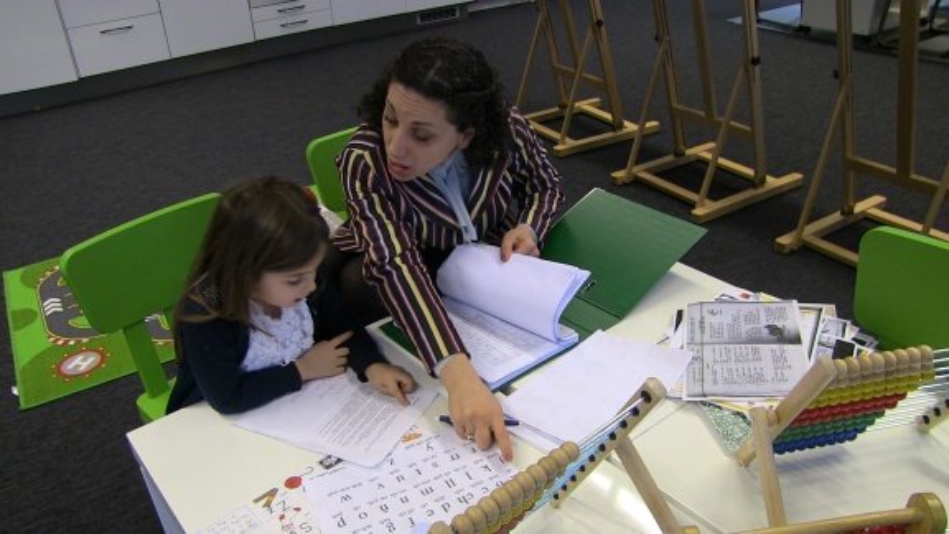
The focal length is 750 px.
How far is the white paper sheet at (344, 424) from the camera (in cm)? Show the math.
Endpoints: (228, 418), (435, 392)
Physical span ≈ 30.4 cm
Apparent span = sqrt((435 - 228)^2 + (418 - 392)^2) = 209 px
Depth = focal length * physical span / apparent span = 750 * 30.4 / 209 = 109.1 cm
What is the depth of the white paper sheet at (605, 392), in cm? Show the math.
Endpoints: (519, 437), (667, 346)
Physical span ≈ 25.8 cm
Apparent span = sqrt((667 - 519)^2 + (437 - 346)^2) = 174 px
Depth = focal length * physical span / apparent span = 750 * 25.8 / 174 = 111.2 cm
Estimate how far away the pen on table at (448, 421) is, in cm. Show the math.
Endpoints: (438, 419), (519, 423)
Physical span ≈ 11.3 cm
Apparent span = sqrt((519 - 438)^2 + (423 - 419)^2) = 81 px
Depth = focal length * physical span / apparent span = 750 * 11.3 / 81 = 104.6 cm
